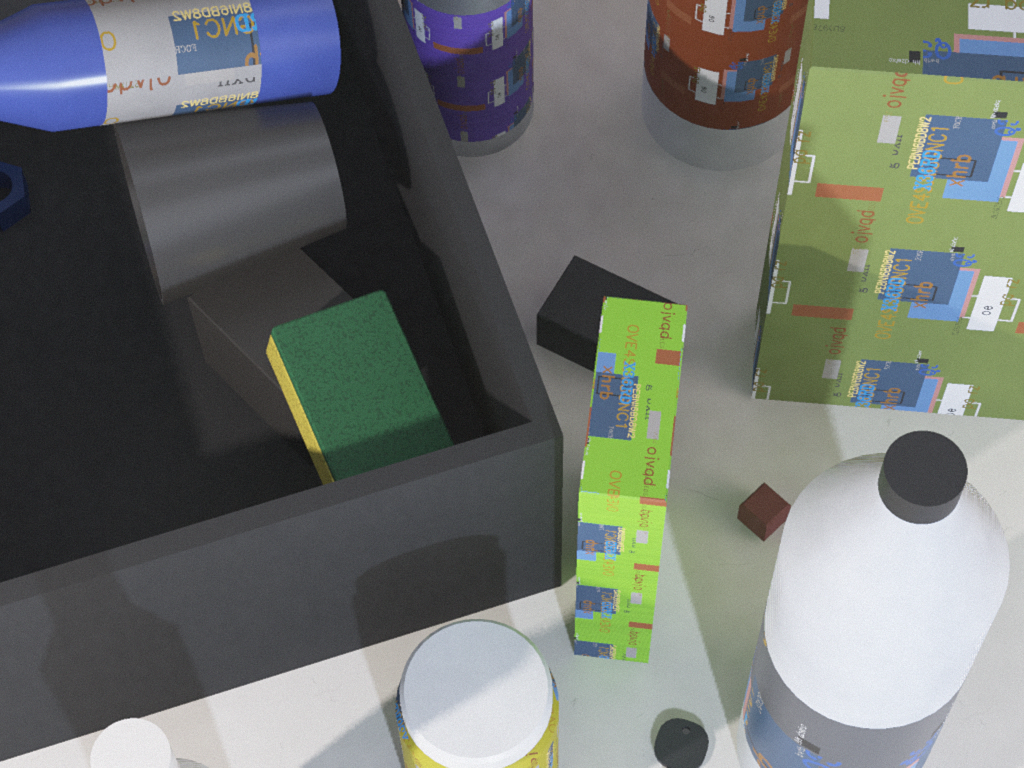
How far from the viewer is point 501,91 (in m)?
1.185

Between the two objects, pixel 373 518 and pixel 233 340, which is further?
pixel 233 340

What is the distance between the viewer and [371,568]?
3.345 ft

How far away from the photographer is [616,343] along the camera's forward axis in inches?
37.81

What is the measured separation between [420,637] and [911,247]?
1.004 ft

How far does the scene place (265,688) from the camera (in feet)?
3.581

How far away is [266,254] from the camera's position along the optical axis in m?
1.085

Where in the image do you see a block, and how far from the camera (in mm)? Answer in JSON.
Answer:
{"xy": [763, 511], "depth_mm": 1111}

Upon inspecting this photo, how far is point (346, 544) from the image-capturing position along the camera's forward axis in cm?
98.8

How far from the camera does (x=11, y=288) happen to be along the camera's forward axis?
1.194 meters

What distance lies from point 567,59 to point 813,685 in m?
0.480

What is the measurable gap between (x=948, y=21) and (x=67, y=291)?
51.0 cm

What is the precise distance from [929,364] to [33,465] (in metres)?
0.456

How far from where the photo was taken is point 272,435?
1151 mm

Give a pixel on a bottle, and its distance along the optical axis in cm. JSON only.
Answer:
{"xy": [873, 611], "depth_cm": 83.7}

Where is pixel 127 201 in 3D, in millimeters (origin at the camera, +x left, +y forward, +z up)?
(209, 1218, 99)

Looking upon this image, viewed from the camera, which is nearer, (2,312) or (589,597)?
(589,597)

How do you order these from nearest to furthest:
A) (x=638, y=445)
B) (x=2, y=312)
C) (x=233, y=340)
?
(x=638, y=445)
(x=233, y=340)
(x=2, y=312)

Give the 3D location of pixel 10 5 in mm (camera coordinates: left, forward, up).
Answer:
(270, 1207, 204)
